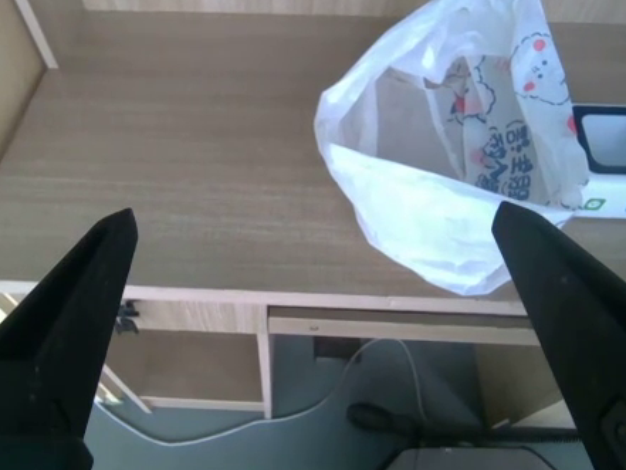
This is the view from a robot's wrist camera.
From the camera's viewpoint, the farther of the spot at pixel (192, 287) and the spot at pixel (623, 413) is the spot at pixel (192, 287).
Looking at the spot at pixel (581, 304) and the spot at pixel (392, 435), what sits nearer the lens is the spot at pixel (581, 304).
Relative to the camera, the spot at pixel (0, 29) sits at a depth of 518mm.
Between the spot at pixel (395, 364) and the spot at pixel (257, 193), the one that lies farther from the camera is the spot at pixel (395, 364).
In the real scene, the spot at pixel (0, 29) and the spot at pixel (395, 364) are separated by 1001mm, point to point.
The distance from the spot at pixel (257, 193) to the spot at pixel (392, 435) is 763mm.
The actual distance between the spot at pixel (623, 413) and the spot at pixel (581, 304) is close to 22mm.
